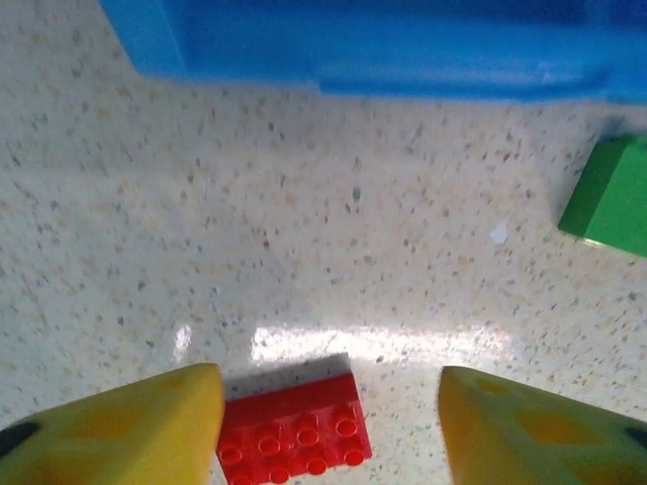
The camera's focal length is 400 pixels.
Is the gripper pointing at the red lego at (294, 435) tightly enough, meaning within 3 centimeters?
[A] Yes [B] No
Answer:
[B]
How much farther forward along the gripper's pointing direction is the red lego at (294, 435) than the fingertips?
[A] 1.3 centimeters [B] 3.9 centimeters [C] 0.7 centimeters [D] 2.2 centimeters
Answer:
[B]
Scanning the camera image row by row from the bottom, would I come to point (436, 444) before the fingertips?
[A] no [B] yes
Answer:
[B]
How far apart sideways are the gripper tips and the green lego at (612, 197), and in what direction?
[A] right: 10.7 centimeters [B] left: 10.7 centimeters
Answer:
[A]
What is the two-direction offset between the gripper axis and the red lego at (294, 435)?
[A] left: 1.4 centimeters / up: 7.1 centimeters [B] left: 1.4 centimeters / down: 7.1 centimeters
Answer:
[B]
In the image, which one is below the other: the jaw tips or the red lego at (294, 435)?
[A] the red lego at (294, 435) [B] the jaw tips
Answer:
[A]
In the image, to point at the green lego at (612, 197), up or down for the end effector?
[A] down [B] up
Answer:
[B]
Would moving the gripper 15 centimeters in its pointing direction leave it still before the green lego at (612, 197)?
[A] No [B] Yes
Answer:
[A]
